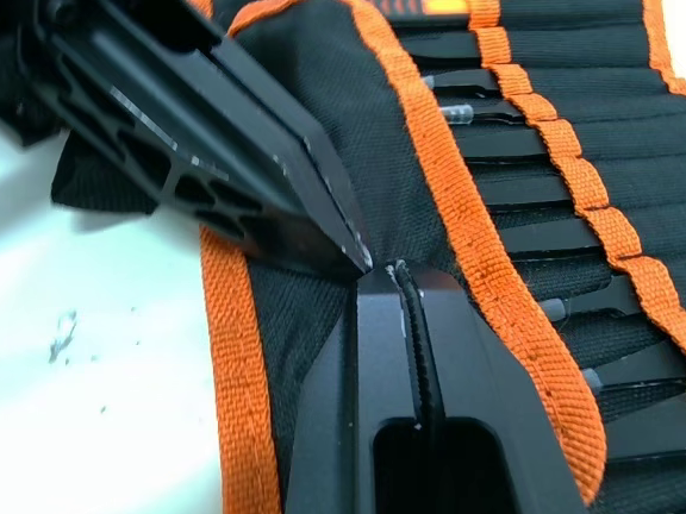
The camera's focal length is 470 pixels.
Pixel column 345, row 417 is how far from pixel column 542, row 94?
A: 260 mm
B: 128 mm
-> B
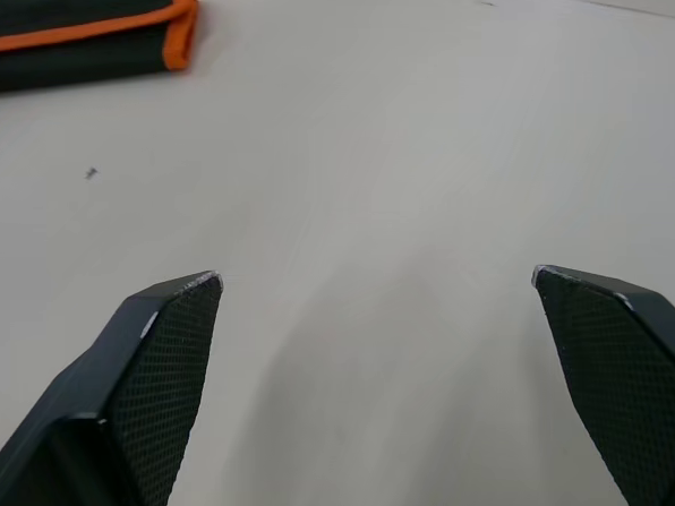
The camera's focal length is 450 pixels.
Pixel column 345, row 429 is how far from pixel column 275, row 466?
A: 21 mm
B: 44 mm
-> A
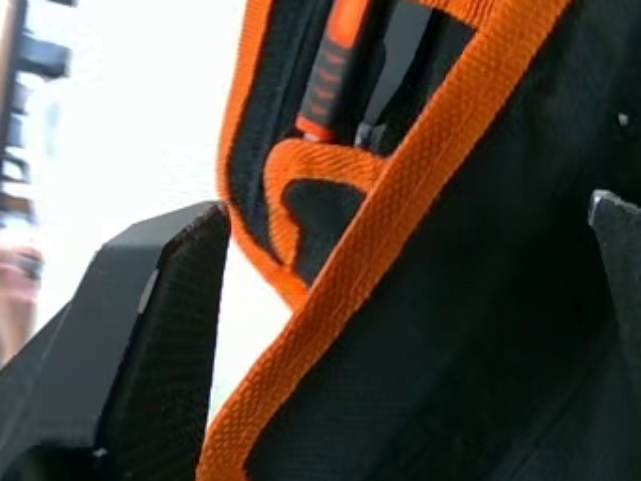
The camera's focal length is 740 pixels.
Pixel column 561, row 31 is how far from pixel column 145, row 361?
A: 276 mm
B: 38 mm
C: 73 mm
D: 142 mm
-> C
